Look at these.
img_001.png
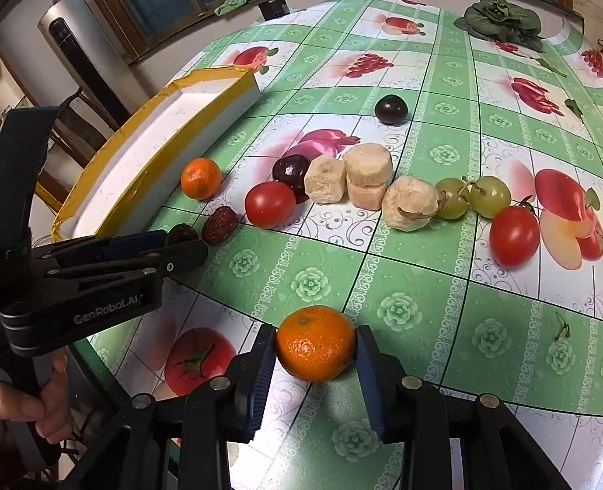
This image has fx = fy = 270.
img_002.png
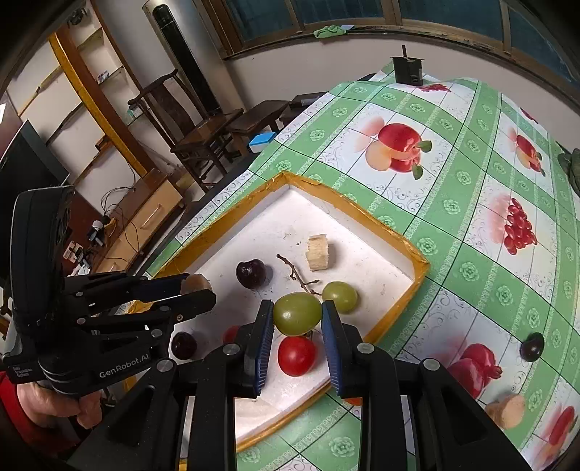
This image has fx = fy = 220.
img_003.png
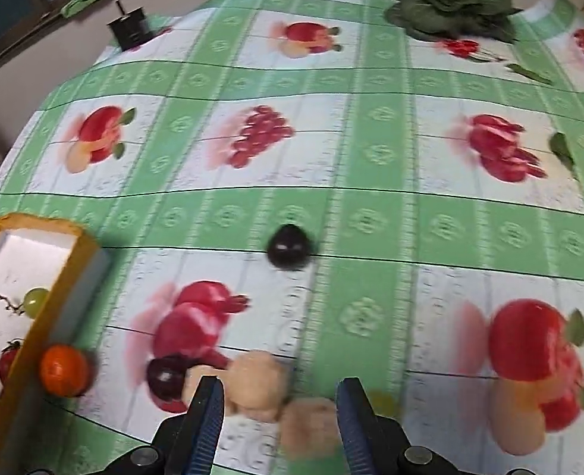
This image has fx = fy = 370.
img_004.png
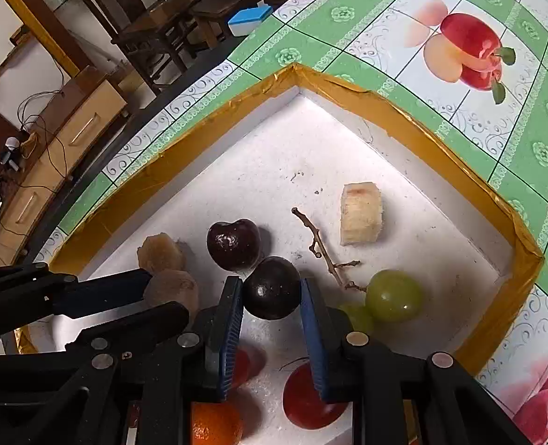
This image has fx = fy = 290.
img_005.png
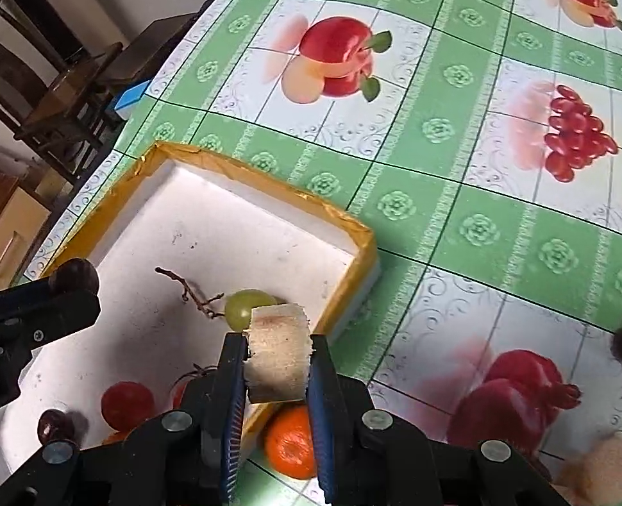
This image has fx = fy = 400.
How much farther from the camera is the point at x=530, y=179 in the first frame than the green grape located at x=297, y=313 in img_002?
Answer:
2.9 centimetres
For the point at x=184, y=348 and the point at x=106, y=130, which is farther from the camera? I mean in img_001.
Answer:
the point at x=106, y=130
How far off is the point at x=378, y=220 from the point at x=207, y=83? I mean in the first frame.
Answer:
about 31.8 centimetres
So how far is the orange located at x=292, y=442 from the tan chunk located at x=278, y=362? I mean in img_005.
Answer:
about 7.0 centimetres
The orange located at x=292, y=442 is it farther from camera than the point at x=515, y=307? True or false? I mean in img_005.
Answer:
false
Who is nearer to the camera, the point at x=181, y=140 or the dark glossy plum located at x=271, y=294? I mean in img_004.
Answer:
the dark glossy plum located at x=271, y=294
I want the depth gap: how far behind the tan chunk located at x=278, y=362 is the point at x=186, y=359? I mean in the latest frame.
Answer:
about 11.1 centimetres
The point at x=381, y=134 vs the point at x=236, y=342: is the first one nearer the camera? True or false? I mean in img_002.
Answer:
false
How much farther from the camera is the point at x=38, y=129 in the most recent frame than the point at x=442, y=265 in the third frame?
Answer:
97.2 centimetres
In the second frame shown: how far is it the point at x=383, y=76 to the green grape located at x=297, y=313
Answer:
about 50.0 centimetres
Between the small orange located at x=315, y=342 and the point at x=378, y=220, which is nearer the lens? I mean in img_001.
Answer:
the small orange located at x=315, y=342
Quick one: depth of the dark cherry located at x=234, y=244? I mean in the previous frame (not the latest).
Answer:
about 14.5 centimetres
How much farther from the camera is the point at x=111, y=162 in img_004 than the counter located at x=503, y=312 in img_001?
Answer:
8.2 centimetres
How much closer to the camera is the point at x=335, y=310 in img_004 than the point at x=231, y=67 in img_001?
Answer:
17.0 centimetres
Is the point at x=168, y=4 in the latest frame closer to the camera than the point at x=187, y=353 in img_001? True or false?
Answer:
false
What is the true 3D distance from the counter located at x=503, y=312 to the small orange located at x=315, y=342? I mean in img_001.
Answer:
about 10.1 centimetres
